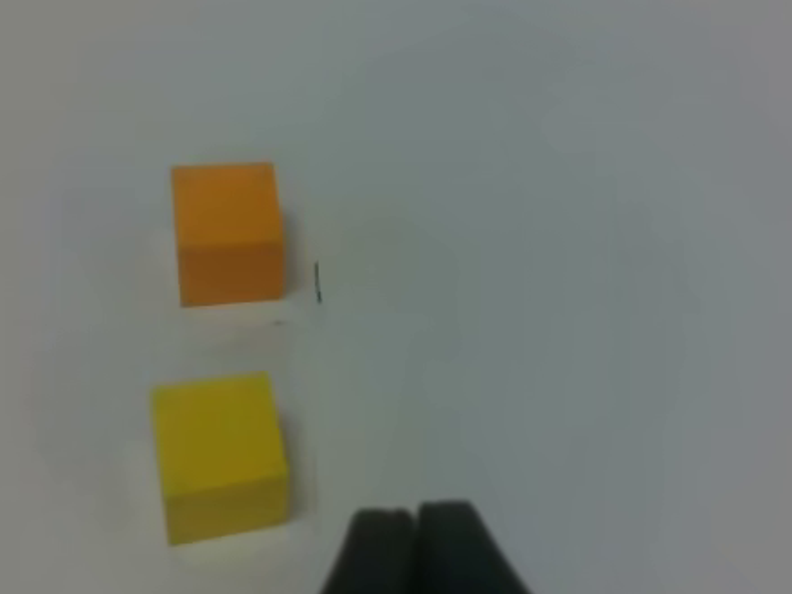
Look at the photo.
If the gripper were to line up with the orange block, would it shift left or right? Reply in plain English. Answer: Left.
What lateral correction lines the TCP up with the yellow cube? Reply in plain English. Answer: 0.04 metres left or so.
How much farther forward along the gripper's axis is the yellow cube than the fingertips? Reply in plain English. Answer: 0.21 metres forward.
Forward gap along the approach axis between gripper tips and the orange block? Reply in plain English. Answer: 0.30 metres forward.
